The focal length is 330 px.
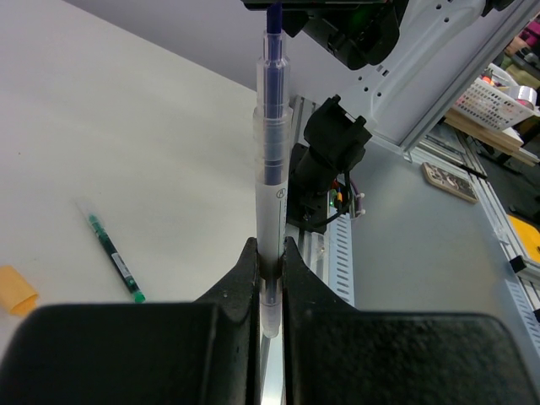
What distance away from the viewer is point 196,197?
17.47 inches

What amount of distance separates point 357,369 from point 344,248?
0.475 meters

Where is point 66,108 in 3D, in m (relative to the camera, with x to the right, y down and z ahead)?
(-0.288, -0.132, 0.452)

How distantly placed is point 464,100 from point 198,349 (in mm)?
1057

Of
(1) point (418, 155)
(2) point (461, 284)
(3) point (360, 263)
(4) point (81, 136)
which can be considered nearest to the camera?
(4) point (81, 136)

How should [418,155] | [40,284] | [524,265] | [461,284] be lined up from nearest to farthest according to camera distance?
[40,284] < [461,284] < [524,265] < [418,155]

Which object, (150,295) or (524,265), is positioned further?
(524,265)

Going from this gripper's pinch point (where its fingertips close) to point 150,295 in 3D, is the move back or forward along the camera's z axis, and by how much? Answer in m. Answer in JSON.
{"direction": "forward", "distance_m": 0.184}

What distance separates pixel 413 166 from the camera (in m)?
0.775

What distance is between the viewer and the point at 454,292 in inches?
20.97

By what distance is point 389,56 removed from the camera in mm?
414

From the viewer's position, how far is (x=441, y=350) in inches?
1.26

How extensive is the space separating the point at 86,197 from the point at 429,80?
694 millimetres

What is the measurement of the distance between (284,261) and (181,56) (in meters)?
0.747

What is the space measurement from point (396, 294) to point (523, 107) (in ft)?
2.457

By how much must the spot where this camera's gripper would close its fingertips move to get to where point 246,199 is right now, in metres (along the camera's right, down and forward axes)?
(-0.039, -0.025, 0.330)

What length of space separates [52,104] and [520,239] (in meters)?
0.949

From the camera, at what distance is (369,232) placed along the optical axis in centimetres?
54.5

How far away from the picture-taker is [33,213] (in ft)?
1.110

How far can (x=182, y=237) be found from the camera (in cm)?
39.4

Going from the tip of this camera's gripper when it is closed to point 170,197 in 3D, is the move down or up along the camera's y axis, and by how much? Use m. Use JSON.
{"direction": "up", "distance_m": 0.027}

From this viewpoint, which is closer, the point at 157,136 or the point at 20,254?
the point at 20,254

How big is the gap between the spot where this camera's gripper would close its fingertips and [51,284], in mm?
261

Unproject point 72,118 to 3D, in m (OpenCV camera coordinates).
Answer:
(-0.275, -0.116, 0.445)

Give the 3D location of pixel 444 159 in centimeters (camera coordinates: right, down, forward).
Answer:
(45.7, -12.2, 88.7)

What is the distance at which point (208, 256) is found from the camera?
391 millimetres

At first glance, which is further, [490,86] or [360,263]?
[490,86]
